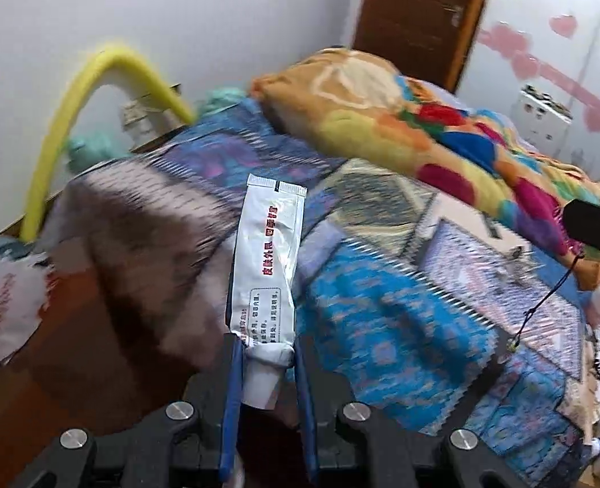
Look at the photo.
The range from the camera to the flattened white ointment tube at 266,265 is 14.1 centimetres.
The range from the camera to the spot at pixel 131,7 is 87.0 centimetres.
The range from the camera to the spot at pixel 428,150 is 68.7 centimetres.
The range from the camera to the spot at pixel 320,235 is 47.6 centimetres.
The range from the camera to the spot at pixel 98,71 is 86.1 centimetres.
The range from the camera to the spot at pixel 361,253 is 46.8 centimetres.
